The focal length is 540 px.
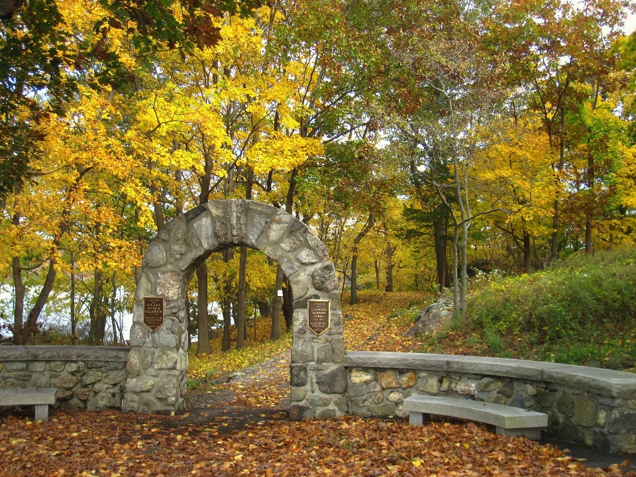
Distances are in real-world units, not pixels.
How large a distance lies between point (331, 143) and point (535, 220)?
6.28m

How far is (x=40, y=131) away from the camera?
28.6ft

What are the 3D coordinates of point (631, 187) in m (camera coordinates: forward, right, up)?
(12.84, 7.48, 1.22)

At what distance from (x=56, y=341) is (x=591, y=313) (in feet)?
38.2

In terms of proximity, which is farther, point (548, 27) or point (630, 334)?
point (548, 27)

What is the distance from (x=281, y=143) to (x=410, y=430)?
7519 mm

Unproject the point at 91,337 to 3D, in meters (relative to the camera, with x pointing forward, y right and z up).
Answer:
(18.83, -7.92, -3.47)

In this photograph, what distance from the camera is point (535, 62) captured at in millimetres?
15539

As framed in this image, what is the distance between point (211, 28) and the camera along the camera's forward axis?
16.5 ft

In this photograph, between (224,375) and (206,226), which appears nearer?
(206,226)

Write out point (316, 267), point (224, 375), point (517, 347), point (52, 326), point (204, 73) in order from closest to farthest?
1. point (316, 267)
2. point (517, 347)
3. point (224, 375)
4. point (204, 73)
5. point (52, 326)

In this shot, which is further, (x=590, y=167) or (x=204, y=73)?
(x=590, y=167)

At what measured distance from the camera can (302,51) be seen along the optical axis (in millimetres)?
12852

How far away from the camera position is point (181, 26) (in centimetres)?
500

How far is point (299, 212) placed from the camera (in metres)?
16.7

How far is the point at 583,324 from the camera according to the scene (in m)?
8.31

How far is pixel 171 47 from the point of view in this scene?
5246 mm

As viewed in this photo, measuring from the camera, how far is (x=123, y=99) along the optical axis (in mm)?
14258

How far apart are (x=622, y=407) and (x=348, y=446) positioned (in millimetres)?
2397

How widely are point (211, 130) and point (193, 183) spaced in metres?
5.95

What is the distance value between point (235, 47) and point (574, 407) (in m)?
9.70

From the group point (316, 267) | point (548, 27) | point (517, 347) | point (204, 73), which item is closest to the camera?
point (316, 267)

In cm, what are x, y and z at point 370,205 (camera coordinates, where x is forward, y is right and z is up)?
(1395, 135, 85)
